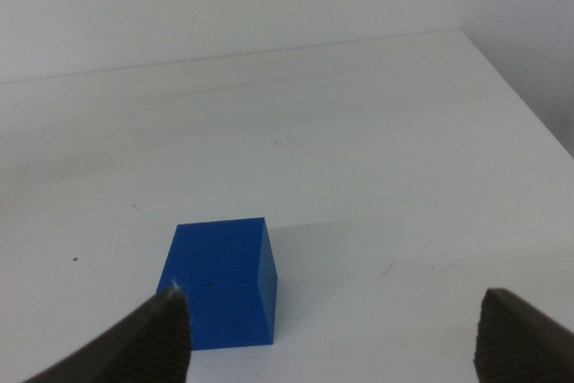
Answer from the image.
Tell me the sideways distance I'd have to cover to line up with the blue cube. Tell me briefly.
=> Best guess: 5.3 cm left.
What's the camera depth reading for the blue cube? Tell me briefly.
=> Somewhere near 25.1 cm.
